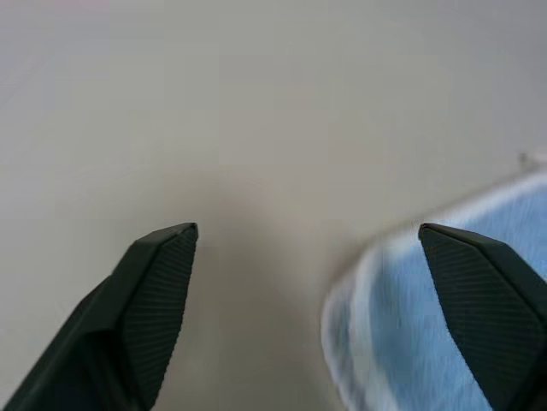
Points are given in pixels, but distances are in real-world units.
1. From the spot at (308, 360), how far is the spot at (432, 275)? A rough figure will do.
Approx. 5 centimetres
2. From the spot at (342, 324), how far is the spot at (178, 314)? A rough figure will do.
Approx. 6 centimetres
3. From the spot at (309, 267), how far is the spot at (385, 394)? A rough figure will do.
Approx. 5 centimetres
